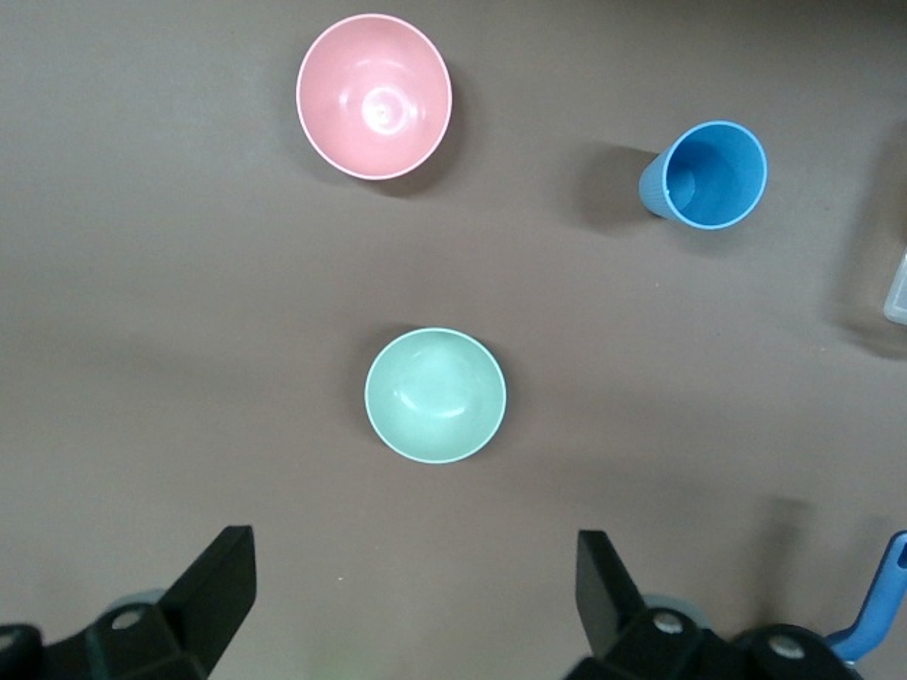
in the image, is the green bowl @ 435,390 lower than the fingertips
No
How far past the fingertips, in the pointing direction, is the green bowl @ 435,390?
Approximately 0.405 metres
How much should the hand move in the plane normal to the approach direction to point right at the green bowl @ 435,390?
Left by 0.007 metres, then down by 0.037 metres
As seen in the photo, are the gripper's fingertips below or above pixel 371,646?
Above
